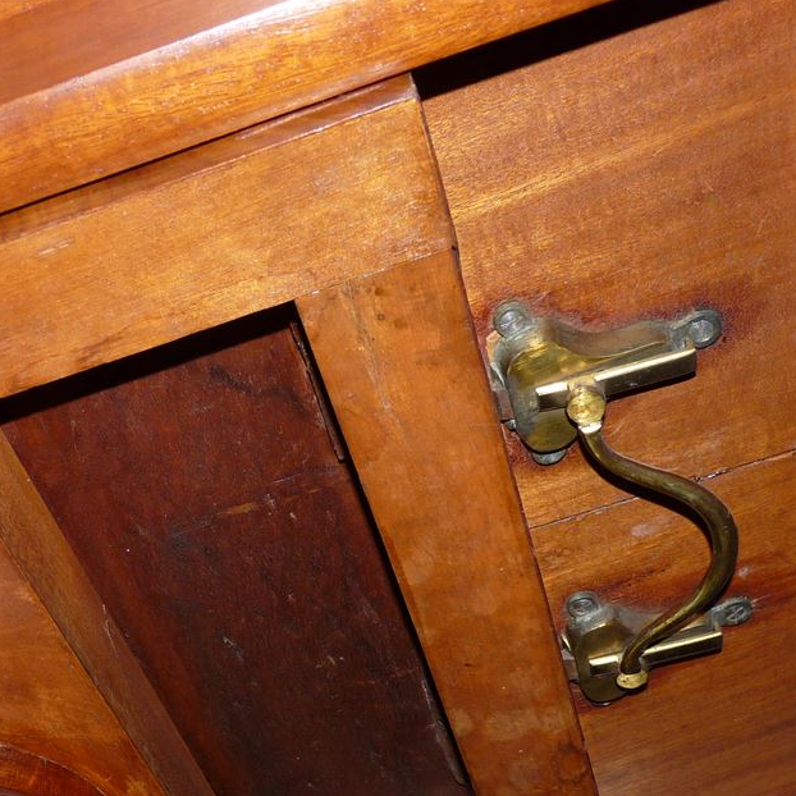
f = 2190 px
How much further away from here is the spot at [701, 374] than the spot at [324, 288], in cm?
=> 10 cm
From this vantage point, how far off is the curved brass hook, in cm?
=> 76 cm
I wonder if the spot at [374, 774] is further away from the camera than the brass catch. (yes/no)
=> Yes
